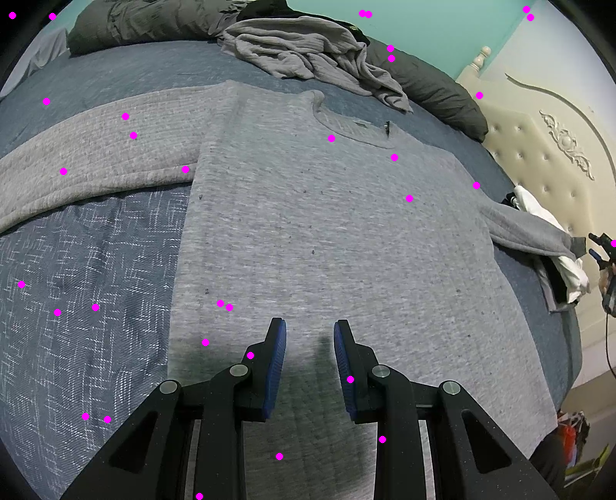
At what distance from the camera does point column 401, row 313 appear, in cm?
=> 18.5cm
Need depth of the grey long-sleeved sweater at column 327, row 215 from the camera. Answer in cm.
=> 20.4cm
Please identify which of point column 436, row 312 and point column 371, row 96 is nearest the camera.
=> point column 436, row 312
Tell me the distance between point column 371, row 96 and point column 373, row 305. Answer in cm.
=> 66.1cm
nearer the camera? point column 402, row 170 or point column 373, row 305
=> point column 373, row 305
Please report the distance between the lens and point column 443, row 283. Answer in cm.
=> 22.3cm
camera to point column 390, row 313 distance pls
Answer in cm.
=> 18.1cm
